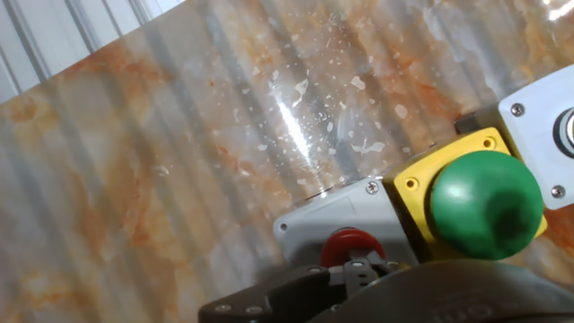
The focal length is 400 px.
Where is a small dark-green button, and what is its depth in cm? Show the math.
Location: (487, 205)
Opposite edges: (433, 219), (539, 192)
Span in the image = √((539 - 433)² + (219 - 192)²) = 109 px
True span ≈ 5.9 cm
Distance = focal length · true span / span in the image = 400 · 5.9 / 109 = 21.7 cm
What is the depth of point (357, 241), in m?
0.21
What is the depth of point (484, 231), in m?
0.22
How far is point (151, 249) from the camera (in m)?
0.31
